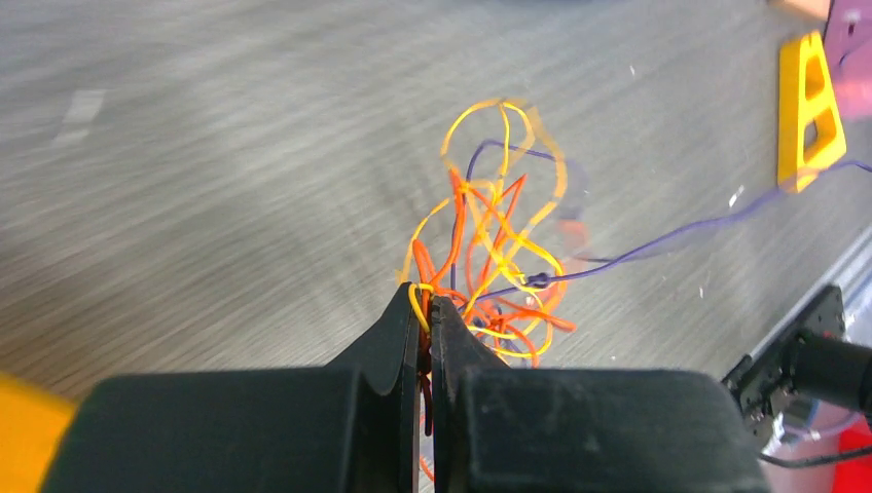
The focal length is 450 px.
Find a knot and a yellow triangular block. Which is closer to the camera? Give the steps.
Knot: at (540, 279), depth ≈ 28.6 cm
Yellow triangular block: at (806, 98), depth ≈ 40.3 cm
Depths: 28.6 < 40.3
Closer to the camera: knot
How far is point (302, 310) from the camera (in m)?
0.216
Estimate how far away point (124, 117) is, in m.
0.174
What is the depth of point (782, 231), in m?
0.427
